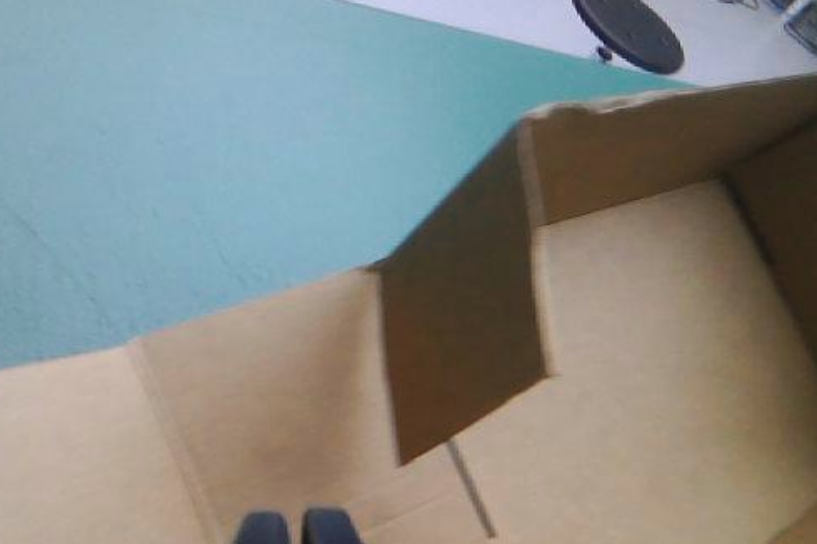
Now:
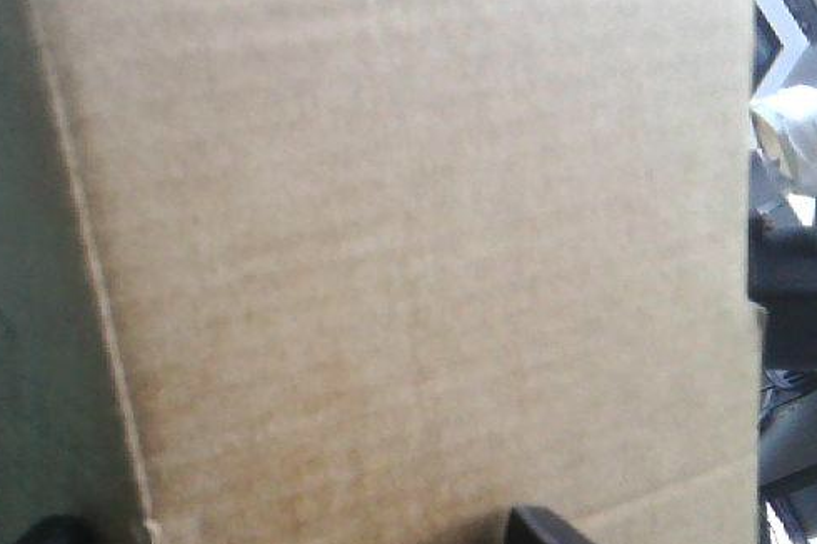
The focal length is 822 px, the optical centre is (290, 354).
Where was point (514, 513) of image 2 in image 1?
on the gripper
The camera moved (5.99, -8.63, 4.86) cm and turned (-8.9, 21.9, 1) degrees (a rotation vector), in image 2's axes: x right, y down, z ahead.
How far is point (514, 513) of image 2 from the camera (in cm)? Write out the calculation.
In image 1: it moves with the camera, so can't triangulate
Depth ≈ 11.3 cm
